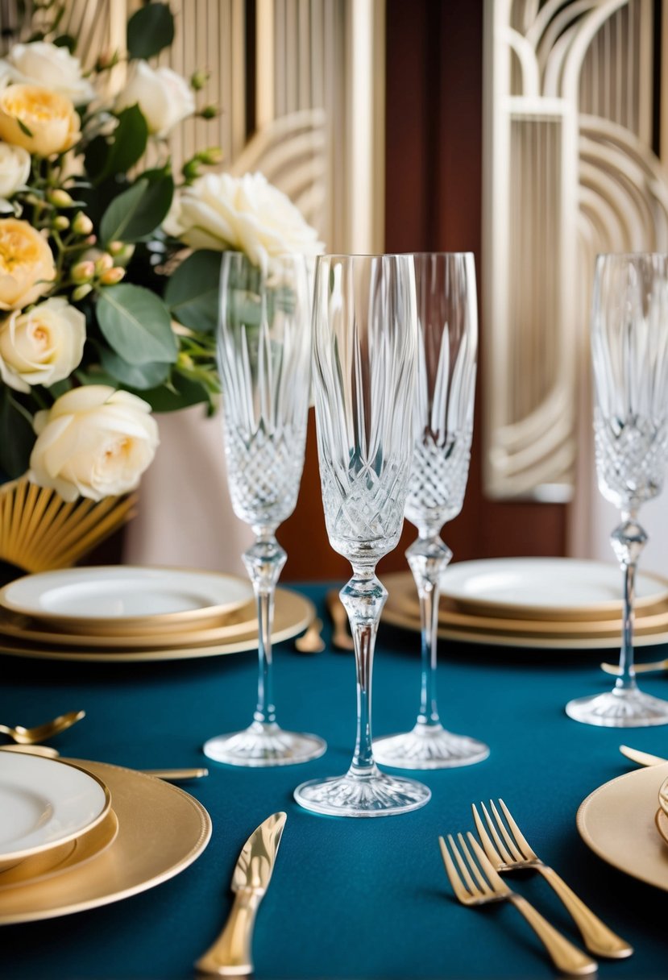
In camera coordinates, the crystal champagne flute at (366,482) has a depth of 85 cm.
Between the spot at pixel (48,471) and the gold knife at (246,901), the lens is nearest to the gold knife at (246,901).
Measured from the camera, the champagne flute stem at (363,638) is 87 cm away.
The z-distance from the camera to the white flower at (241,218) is 108 cm.
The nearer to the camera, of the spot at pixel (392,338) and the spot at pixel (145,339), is the spot at pixel (392,338).
